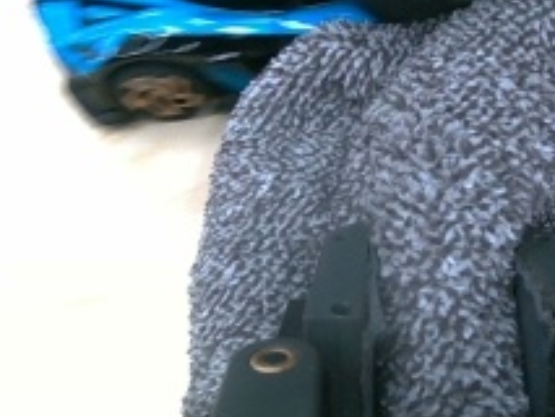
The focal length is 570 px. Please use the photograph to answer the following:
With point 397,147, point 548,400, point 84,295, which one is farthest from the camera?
point 84,295

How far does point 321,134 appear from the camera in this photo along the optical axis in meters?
0.103

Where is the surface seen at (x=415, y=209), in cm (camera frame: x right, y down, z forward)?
(2.1, 0.0, 8.3)

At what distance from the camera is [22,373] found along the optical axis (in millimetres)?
134

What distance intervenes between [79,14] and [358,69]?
7.8 centimetres

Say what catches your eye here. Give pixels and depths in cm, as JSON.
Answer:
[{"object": "wheel", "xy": [152, 92], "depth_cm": 14.1}]

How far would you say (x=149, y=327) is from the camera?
13.2cm

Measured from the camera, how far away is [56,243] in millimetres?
145

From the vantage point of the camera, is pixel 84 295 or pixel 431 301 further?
pixel 84 295

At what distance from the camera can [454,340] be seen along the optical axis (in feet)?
0.239

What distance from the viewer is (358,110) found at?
0.333 feet

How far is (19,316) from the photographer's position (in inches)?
5.47

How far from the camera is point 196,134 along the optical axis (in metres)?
0.149

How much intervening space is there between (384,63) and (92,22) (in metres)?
0.077

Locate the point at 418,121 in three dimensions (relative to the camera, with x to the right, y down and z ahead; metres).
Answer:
(0.023, -0.014, 0.090)

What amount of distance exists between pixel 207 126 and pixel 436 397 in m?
0.098

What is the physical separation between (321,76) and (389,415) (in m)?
0.061
